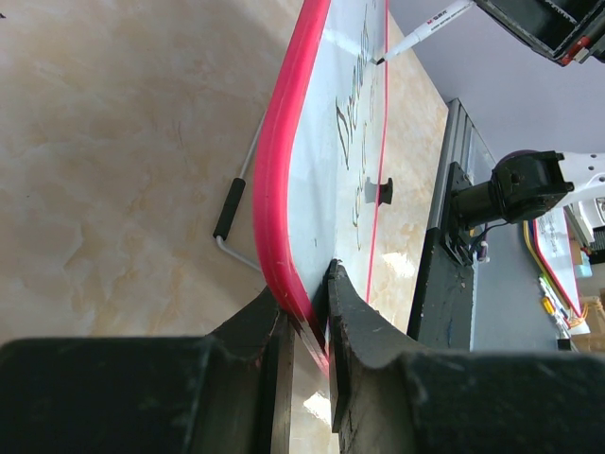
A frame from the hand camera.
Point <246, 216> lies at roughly 11 inches from the camera.
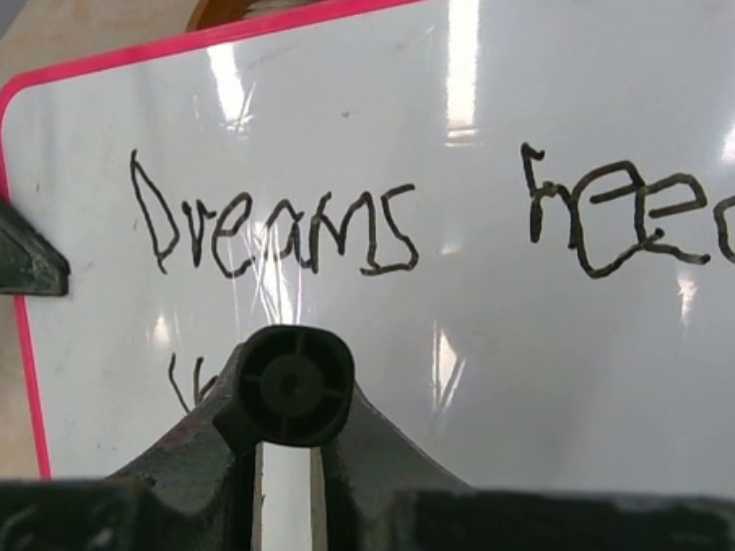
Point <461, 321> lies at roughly 8 inches from the camera.
